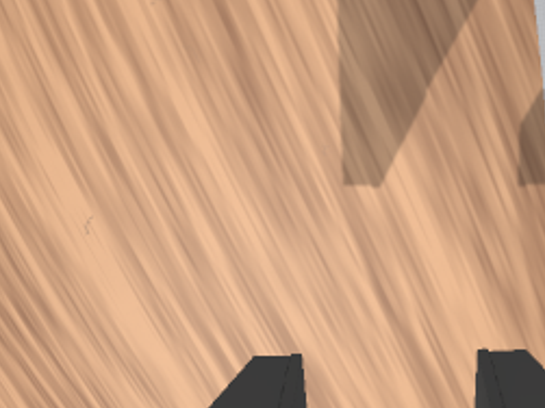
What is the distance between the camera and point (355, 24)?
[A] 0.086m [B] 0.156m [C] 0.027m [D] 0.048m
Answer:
B
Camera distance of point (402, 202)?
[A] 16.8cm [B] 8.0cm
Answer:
A
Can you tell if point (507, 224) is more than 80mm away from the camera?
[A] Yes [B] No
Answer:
A
